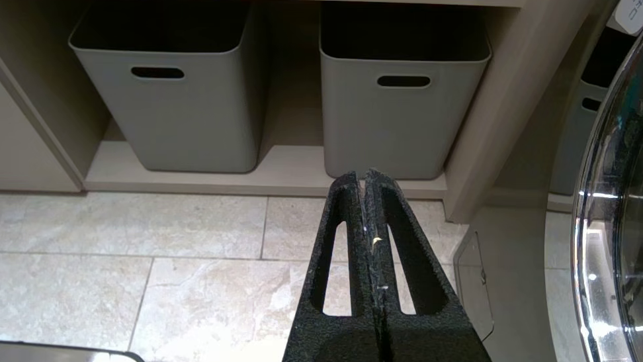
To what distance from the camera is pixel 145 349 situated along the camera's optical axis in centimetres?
68.6

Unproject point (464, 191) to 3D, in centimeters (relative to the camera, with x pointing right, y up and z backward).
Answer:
(25.1, -1.9, -74.4)

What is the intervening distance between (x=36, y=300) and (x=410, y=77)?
28.89 inches

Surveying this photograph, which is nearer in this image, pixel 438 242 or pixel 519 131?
pixel 519 131

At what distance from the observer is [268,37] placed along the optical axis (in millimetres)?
940

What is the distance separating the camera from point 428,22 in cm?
76.5

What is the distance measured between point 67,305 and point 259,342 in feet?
1.126

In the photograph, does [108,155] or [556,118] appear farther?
[108,155]

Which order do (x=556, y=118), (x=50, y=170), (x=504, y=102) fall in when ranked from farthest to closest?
(x=50, y=170)
(x=504, y=102)
(x=556, y=118)

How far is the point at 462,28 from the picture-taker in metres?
0.707

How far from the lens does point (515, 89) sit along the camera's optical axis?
1.806ft

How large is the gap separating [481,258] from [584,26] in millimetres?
326

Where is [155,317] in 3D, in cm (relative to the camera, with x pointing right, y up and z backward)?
(-28.4, -23.3, -71.8)

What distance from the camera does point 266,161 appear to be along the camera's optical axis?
2.869 ft

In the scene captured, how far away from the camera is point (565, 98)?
41.8 centimetres

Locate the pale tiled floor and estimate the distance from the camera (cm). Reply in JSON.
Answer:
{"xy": [100, 256], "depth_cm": 78.5}

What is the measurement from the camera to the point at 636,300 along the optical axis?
1.093 feet

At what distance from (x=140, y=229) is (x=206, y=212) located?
0.416 ft
